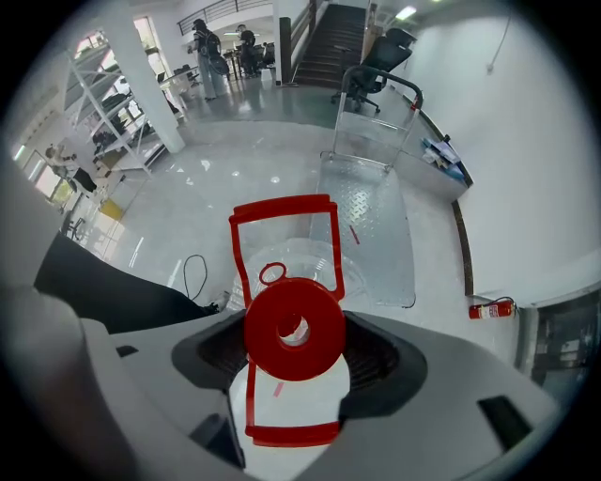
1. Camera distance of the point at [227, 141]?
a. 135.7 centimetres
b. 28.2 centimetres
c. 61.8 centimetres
a. 135.7 centimetres
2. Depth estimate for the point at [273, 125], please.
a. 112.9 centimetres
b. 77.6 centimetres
a. 112.9 centimetres
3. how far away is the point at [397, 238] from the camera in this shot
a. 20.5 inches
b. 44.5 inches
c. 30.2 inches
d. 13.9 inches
c. 30.2 inches
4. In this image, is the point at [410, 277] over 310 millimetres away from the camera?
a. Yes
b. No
a. Yes
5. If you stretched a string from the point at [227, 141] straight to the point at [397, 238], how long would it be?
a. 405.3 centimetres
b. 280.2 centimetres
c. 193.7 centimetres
c. 193.7 centimetres
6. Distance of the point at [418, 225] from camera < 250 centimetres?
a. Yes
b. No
a. Yes
